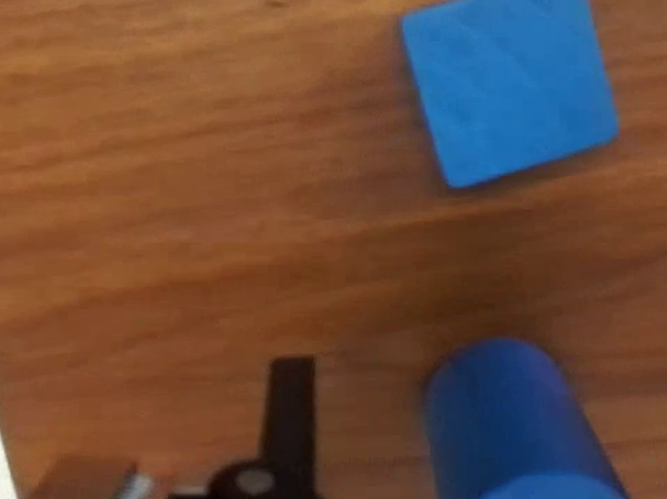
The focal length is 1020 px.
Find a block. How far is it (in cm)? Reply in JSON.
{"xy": [502, 46], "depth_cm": 15.1}
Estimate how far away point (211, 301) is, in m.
0.197
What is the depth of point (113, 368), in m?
0.201
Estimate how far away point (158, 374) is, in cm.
20.2
